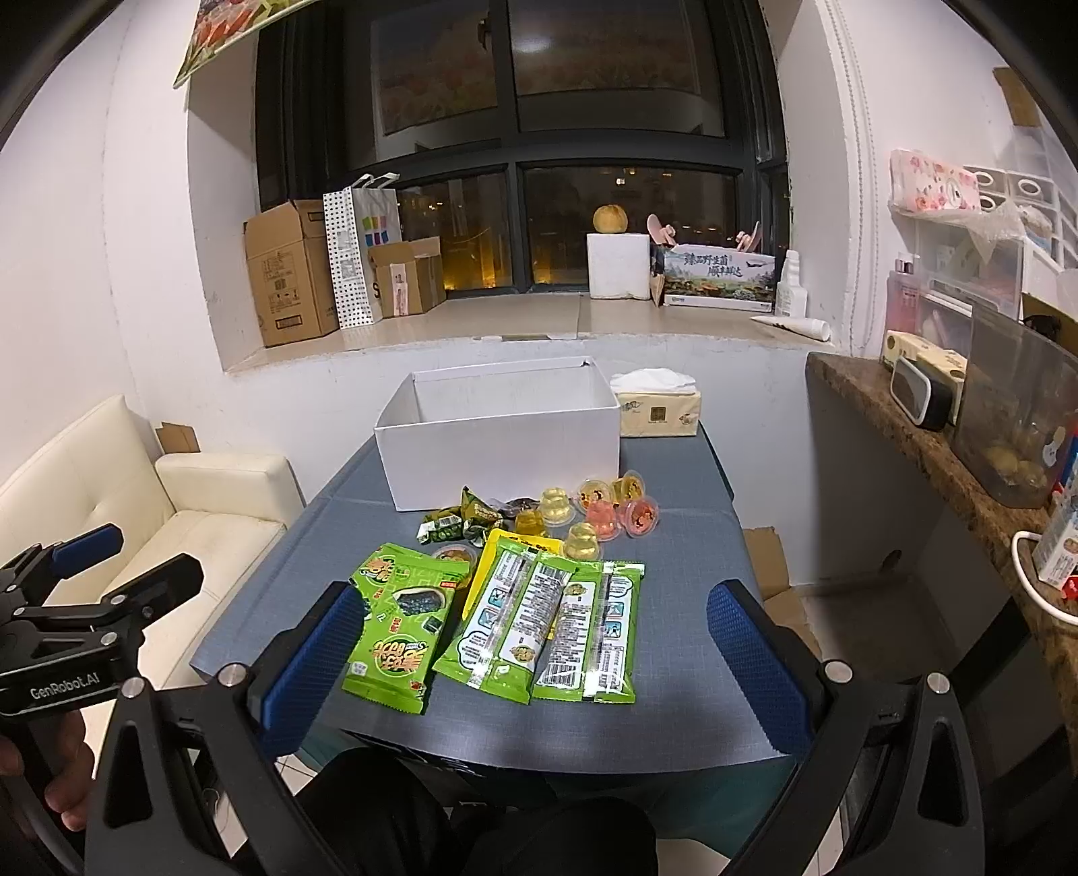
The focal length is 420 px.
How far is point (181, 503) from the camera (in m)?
1.007
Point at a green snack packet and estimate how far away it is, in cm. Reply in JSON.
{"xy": [409, 588], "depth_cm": 36.0}
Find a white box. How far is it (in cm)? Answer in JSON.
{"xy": [506, 430], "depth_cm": 45.7}
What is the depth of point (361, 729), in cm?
26.5
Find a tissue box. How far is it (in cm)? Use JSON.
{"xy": [649, 415], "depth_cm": 60.9}
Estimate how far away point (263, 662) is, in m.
0.068
